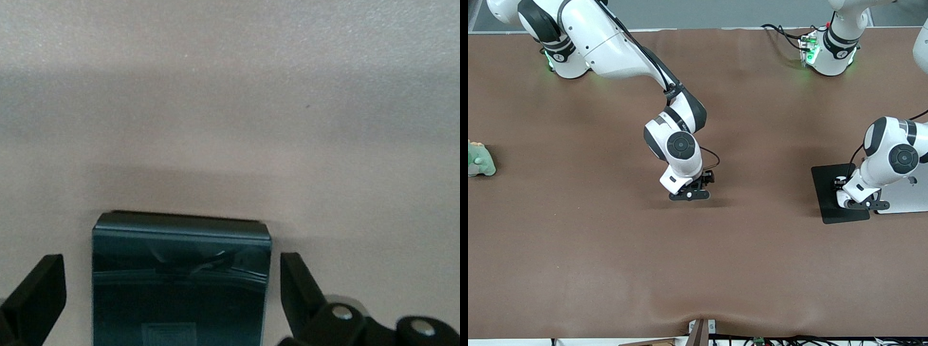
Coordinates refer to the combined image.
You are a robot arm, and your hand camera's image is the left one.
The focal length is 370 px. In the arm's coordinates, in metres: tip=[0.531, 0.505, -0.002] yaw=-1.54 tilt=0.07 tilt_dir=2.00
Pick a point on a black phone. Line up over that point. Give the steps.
Black phone: pixel (180, 296)
Going straight down, the gripper lands at: (172, 260)
Offset right in the image ≈ 0.006 m
Offset up in the image ≈ -0.003 m
Image right, in the arm's axes = (cos(yaw), sin(yaw)) = (cos(-1.54), sin(-1.54)) = (0.031, -1.000)
Image up, in the arm's axes = (-sin(yaw), cos(yaw)) = (1.000, 0.031)
Move = offset right × image right + offset up × image up = 0.006 × (0.031, -1.000) + (-0.003) × (1.000, 0.031) = (-0.003, -0.006) m
Goal = tip + move = (0.531, 0.505) + (-0.003, -0.006) = (0.528, 0.499) m
Distance to move = √((-0.003)² + (-0.006)²) = 0.007 m
Lined up before the move (within 0.02 m)? 0.007 < 0.02, so yes
